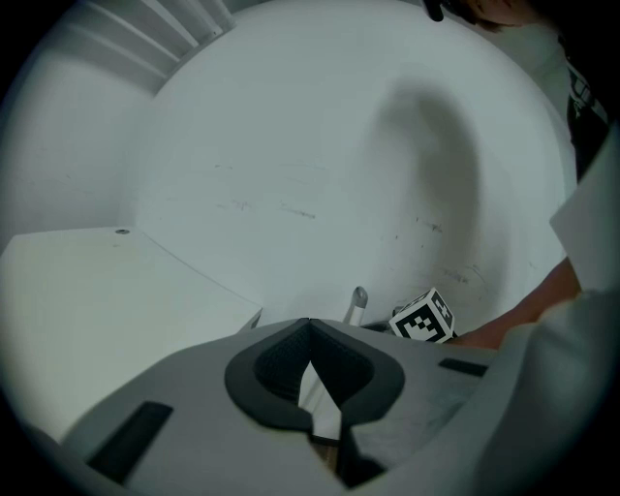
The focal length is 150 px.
Depth to the point at (x=379, y=213), please. Measure in metres. Answer in JSON.

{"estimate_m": 0.275}

Estimate depth: the point at (x=235, y=193). Measure in metres. Answer in JSON.

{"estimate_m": 0.328}

i need the depth for the point at (x=310, y=157)
Measure in metres. Answer in JSON.

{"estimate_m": 0.286}

Along the viewing direction, how far away is the point at (x=308, y=227) in metres? Answer in JSON.

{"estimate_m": 0.304}

what's the real distance the point at (x=310, y=157) to the point at (x=212, y=299)
Measure in metres. Answer in JSON.

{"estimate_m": 0.400}

Please determine how far apart the point at (x=235, y=193) and the point at (x=308, y=227) are. Measure in metres. Answer in JSON.

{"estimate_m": 0.205}

